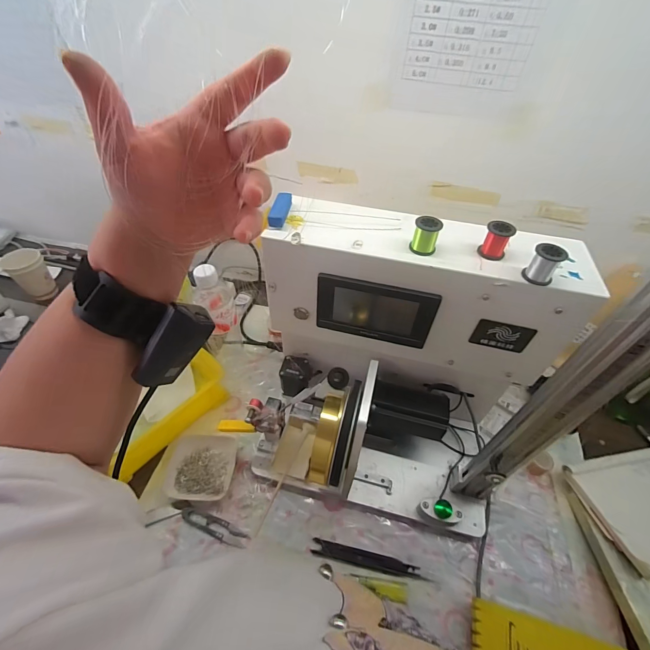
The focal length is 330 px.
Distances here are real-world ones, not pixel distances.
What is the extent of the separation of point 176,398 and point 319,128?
0.528m

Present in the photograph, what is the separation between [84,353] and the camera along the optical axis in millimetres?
248

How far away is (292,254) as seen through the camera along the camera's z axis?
366 millimetres

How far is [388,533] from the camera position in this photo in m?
0.473

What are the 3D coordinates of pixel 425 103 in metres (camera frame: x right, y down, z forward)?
(0.150, -0.332, 0.500)

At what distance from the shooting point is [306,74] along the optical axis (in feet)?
1.689

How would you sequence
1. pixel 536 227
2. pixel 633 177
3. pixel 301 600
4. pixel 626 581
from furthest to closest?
1. pixel 536 227
2. pixel 633 177
3. pixel 626 581
4. pixel 301 600

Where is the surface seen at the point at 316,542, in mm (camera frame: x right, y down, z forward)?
(-11, 303, 467)

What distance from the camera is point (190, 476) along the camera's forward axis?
0.508 m

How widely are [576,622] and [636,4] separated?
29.41 inches

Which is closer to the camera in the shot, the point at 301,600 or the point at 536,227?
the point at 301,600

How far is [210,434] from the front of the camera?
0.563m

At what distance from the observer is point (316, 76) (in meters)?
0.514

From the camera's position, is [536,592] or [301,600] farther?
[536,592]

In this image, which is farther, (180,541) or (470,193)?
(470,193)

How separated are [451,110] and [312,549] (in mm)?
664

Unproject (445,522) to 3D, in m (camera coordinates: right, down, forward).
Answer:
(0.164, 0.269, 0.455)

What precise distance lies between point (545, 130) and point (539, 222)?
143mm

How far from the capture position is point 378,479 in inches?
19.79

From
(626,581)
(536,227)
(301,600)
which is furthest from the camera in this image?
(536,227)

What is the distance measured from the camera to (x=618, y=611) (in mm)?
422

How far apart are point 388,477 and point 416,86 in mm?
580

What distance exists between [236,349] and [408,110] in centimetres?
50.7
